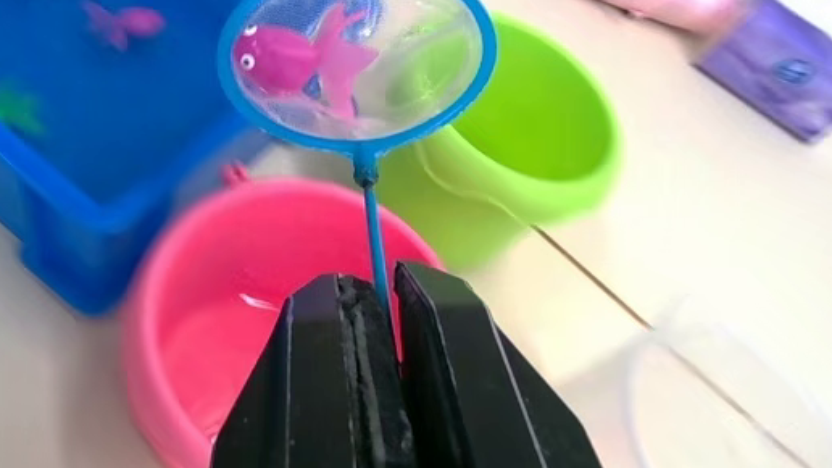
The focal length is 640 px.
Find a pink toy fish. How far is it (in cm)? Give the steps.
Position in the image: (278, 57)
Edge pixels: (246, 30), (364, 67)
Apparent size = √((364 − 246)² + (67 − 30)²) = 124 px
Real size ≈ 3.5 cm
Depth = focal length × real size / apparent size = 640 × 3.5 / 124 = 18.1 cm
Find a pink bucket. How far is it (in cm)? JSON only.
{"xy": [242, 289], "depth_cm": 25.6}
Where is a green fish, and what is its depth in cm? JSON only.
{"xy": [13, 108], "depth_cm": 27.7}
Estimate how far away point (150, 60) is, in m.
0.311
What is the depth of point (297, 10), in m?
0.175
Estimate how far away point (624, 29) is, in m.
0.550
